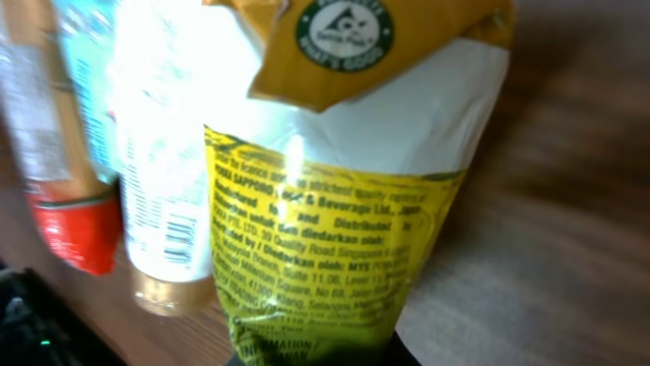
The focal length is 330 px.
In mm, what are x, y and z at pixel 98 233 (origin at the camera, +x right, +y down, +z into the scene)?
(-162, 37, 236)

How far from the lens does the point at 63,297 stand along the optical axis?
42.7cm

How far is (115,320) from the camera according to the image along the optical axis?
1.143ft

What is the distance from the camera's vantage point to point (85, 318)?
1.323 ft

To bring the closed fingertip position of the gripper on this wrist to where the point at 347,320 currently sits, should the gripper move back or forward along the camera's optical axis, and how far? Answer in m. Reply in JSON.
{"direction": "back", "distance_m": 0.034}

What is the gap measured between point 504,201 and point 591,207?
0.89 inches

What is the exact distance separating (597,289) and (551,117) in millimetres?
56

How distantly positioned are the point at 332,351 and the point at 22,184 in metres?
0.464

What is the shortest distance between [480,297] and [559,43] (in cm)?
8.8

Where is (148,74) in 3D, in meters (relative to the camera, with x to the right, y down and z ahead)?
(-0.067, -0.041, 0.127)

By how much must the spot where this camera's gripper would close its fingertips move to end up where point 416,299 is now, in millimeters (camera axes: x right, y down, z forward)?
(40, 15, 43)

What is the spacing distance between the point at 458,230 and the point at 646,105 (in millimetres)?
61

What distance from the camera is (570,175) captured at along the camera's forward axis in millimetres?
96

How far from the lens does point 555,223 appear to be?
0.102m

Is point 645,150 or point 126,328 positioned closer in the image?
point 645,150

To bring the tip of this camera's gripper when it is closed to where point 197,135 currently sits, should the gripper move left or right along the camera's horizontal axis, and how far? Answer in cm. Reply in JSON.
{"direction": "left", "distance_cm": 5.0}

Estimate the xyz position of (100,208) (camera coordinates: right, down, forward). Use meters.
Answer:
(-0.158, 0.019, 0.232)

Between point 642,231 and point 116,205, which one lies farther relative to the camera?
point 116,205

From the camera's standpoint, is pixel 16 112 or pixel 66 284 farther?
pixel 66 284

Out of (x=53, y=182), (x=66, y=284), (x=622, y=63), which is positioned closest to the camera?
(x=622, y=63)

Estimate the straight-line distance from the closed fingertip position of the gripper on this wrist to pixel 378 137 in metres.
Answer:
0.058

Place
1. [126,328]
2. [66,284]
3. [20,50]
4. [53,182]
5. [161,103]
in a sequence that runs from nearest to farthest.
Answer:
[161,103]
[20,50]
[53,182]
[126,328]
[66,284]

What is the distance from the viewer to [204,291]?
0.169 m

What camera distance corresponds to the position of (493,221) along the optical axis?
4.40 inches

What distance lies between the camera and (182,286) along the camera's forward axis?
16.0 centimetres

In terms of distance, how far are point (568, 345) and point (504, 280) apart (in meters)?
0.029

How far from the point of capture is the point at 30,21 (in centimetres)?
17.7
